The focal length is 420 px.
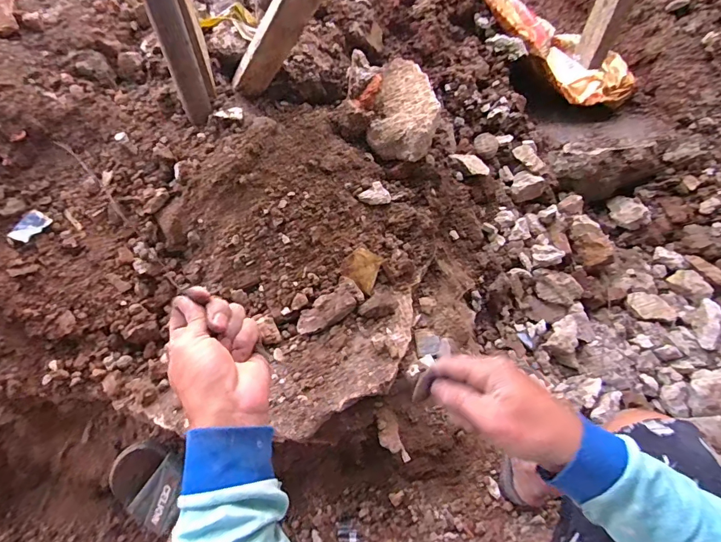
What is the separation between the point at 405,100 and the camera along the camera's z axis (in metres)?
0.924

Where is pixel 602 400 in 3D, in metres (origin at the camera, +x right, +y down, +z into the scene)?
(0.536, 0.286, 0.930)

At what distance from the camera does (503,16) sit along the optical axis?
1067 millimetres

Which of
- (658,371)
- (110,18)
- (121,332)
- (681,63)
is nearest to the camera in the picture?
(121,332)

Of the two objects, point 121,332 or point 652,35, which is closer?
point 121,332

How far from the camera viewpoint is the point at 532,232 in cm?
108.3

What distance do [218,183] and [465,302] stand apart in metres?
0.585

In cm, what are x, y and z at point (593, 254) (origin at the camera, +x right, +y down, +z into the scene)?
(57.9, -4.1, 104.1)

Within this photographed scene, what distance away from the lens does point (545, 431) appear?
0.320 metres

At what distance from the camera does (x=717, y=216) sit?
3.625 ft

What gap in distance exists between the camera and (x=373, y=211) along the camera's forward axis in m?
0.838

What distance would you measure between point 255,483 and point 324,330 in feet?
1.461

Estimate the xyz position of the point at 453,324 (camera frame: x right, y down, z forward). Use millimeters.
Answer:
(183, 106, 830)

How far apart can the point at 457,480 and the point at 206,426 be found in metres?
0.656

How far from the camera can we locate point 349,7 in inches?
37.08

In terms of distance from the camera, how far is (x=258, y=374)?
0.353 m

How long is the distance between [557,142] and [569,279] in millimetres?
385

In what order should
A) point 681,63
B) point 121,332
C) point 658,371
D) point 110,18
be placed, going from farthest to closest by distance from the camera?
point 681,63, point 658,371, point 110,18, point 121,332

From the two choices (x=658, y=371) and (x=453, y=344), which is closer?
(x=453, y=344)

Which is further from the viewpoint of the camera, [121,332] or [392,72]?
[392,72]

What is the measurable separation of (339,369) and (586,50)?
819 mm

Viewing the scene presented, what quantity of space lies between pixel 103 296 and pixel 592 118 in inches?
49.41

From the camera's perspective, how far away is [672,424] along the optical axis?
401 mm
